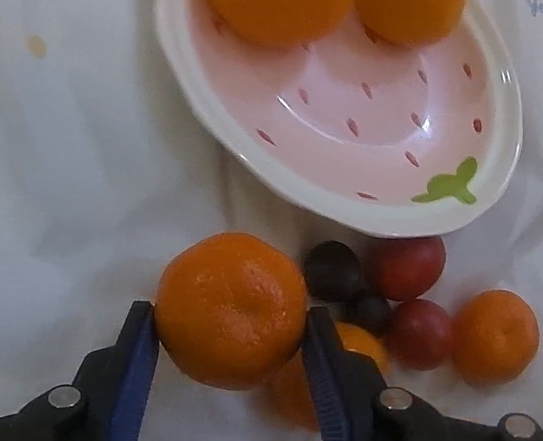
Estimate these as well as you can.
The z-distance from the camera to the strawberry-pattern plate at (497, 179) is 19.0 centimeters.
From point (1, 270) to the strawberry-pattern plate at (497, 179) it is 21.5 centimeters.
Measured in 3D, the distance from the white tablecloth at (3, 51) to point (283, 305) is 13.2 centimeters.
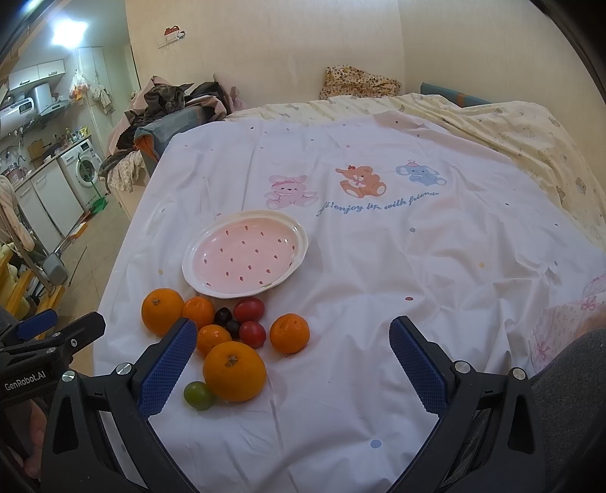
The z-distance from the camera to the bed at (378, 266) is 31.4 centimeters.
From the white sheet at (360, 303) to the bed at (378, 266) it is 7.1 centimeters.
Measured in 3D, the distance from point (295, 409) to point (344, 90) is 183.2 centimeters.
